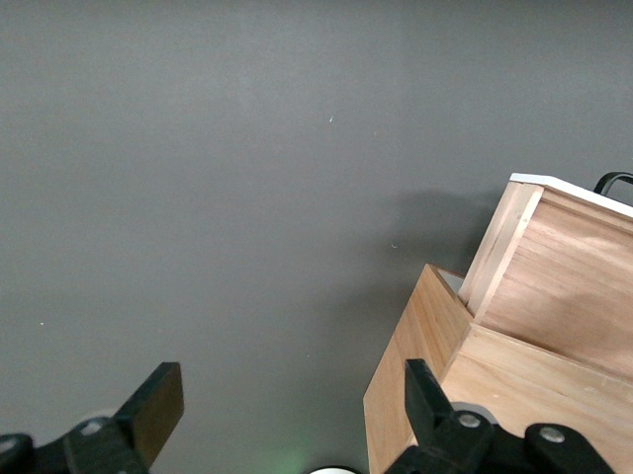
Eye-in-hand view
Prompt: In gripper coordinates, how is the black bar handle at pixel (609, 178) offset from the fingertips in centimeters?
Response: 30.7 centimeters to the right, then 10.7 centimeters up, then 23.5 centimeters forward

